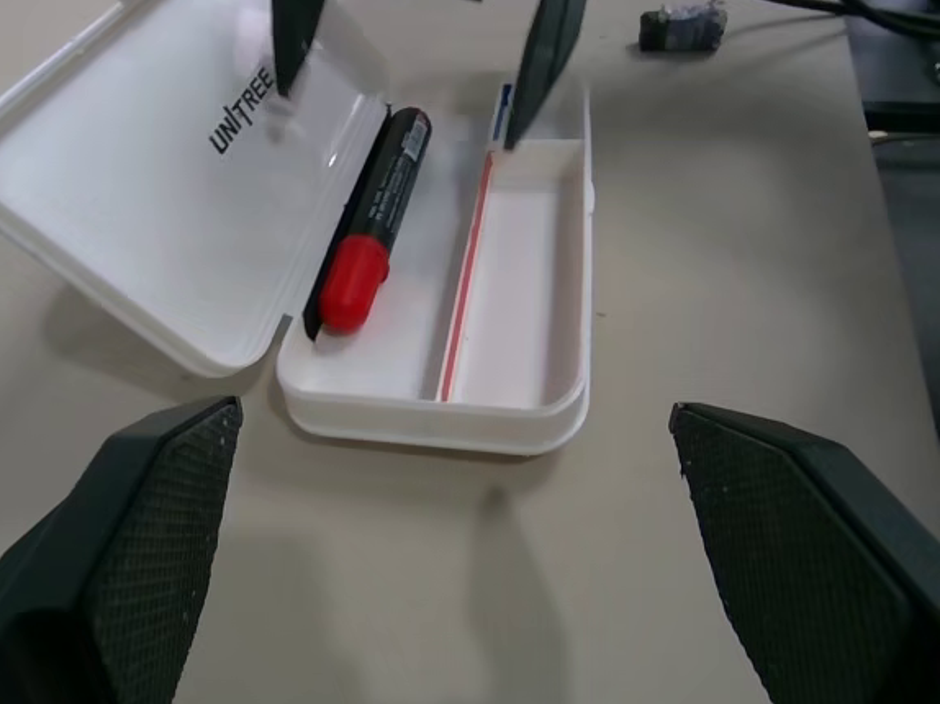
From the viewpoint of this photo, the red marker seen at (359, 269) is 21.1 cm away.
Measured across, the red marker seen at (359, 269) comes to 1.6 cm.
